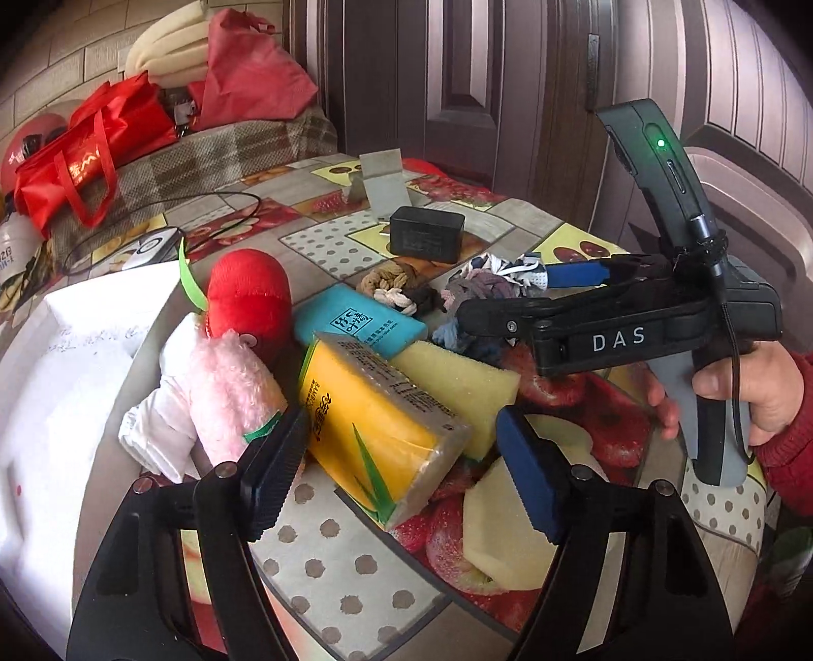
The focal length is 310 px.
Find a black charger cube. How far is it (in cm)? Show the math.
Position in the image: (421, 233)
Edges: (389, 228), (461, 239)
Size in pixels = √((461 − 389)² + (239 − 228)²) = 73 px
Actual size ≈ 6.4 cm
Distance = focal length × actual size / size in pixels = 310 × 6.4 / 73 = 27.2 cm
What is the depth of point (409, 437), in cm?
9.6
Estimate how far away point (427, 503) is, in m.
0.122
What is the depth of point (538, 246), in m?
0.301
